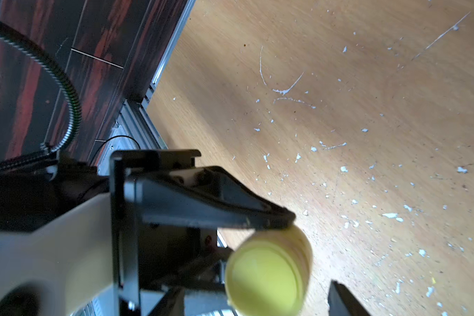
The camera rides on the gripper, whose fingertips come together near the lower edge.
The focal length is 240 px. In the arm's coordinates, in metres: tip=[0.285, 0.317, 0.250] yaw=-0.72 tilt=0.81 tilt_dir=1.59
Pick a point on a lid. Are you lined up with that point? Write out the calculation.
Lid: pixel (264, 278)
Spot straight below the gripper: (251, 298)
Error right in the picture ≈ 0.006 m
Error up in the picture ≈ 0.008 m
Picture right, in the arm's axes = (cos(yaw), sin(yaw)) = (cos(-0.72), sin(-0.72)) = (0.752, -0.659)
Picture up, in the arm's axes = (-sin(yaw), cos(yaw)) = (0.659, 0.752)
Move = error right × picture right + error up × picture up = 0.006 × (0.752, -0.659) + 0.008 × (0.659, 0.752) = (0.010, 0.002) m
Target = tip + move = (0.285, 0.317) + (0.010, 0.002) = (0.295, 0.319) m
Distance to move = √(0.010² + 0.002²) = 0.010 m
Lined up (within 0.02 m)? 0.010 < 0.02, so yes
